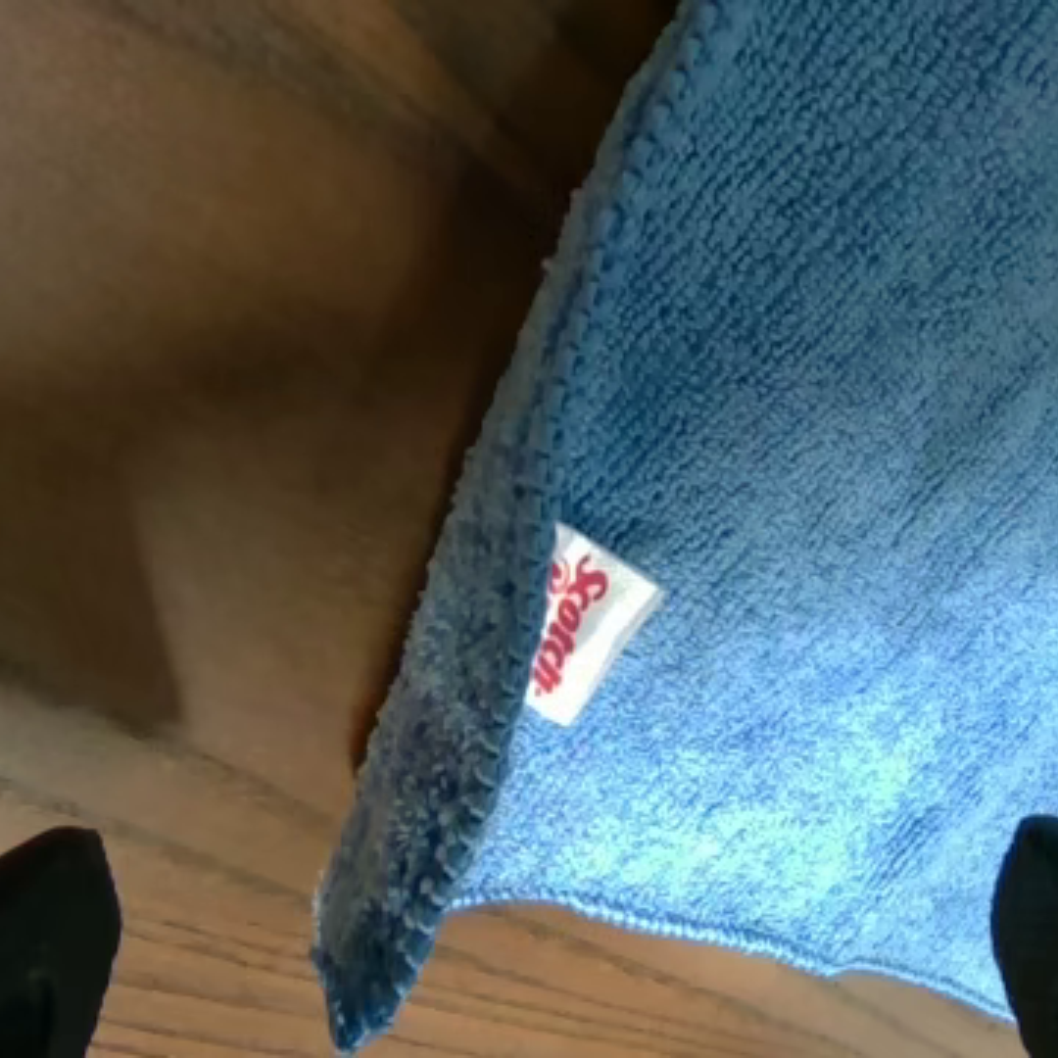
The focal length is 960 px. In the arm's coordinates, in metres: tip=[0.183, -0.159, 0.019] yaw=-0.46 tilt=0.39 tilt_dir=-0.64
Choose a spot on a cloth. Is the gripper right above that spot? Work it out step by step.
Cloth: pixel (983, 386)
Going straight down, the gripper lands at: (440, 690)
Error right in the picture ≈ 0.074 m
Error up in the picture ≈ 0.031 m
Picture right, in the arm's axes = (cos(yaw), sin(yaw)) = (cos(-0.46), sin(-0.46)) = (0.896, -0.444)
Picture up, in the arm's axes = (-sin(yaw), cos(yaw)) = (0.444, 0.896)
Move = error right * picture right + error up * picture up = 0.074 * (0.896, -0.444) + 0.031 * (0.444, 0.896) = (0.080, -0.005) m
Target = tip + move = (0.183, -0.159) + (0.080, -0.005) = (0.263, -0.164) m
Distance to move = sqrt(0.080^2 + (-0.005)^2) = 0.080 m
Lined up (within 0.02 m)? 0.080 >= 0.02, so no
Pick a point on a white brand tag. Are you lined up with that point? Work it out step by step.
White brand tag: pixel (603, 598)
Going straight down, the gripper lands at: (440, 690)
Error right in the picture ≈ 0.019 m
Error up in the picture ≈ 0.014 m
Picture right, in the arm's axes = (cos(yaw), sin(yaw)) = (cos(-0.46), sin(-0.46)) = (0.896, -0.444)
Picture up, in the arm's axes = (-sin(yaw), cos(yaw)) = (0.444, 0.896)
Move = error right * picture right + error up * picture up = 0.019 * (0.896, -0.444) + 0.014 * (0.444, 0.896) = (0.023, 0.004) m
Target = tip + move = (0.183, -0.159) + (0.023, 0.004) = (0.206, -0.155) m
Distance to move = sqrt(0.023^2 + 0.004^2) = 0.023 m
Lined up (within 0.02 m)? 0.023 >= 0.02, so no
